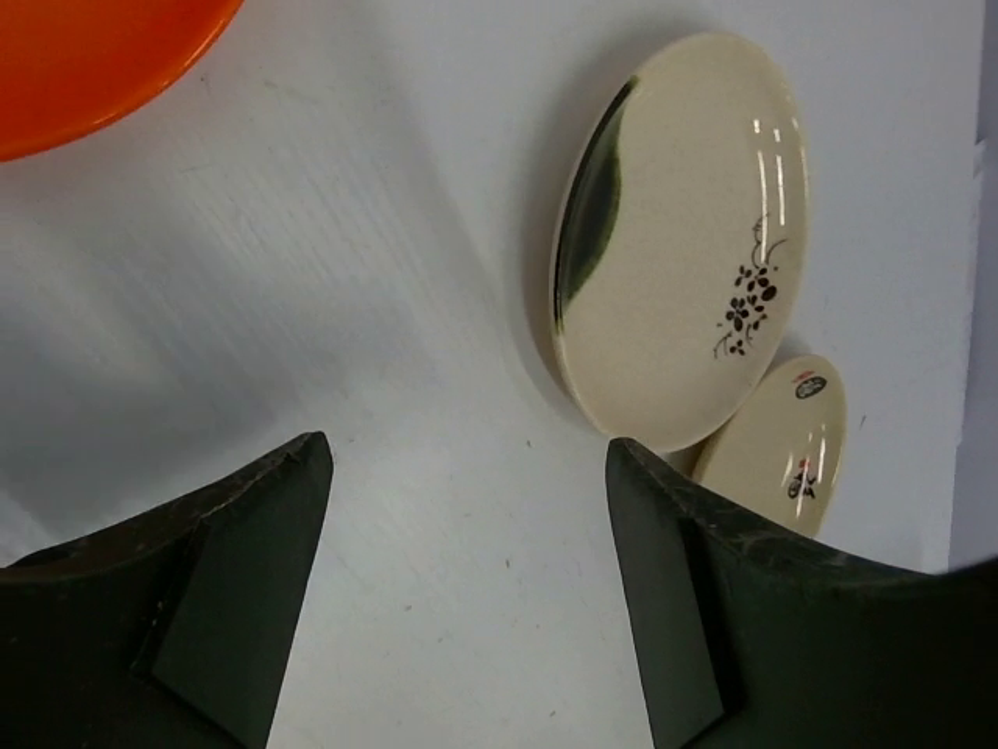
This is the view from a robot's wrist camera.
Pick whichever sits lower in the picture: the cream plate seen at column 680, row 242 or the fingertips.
The fingertips.
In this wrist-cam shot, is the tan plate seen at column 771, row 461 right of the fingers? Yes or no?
Yes.
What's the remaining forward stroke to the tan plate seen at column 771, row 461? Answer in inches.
About 3.8 in.
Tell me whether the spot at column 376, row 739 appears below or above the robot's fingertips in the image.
Below.
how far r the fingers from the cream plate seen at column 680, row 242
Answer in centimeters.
About 14.1 cm.
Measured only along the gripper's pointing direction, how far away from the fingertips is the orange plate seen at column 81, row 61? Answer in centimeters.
About 3.3 cm.
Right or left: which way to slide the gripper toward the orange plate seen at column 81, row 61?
Left.
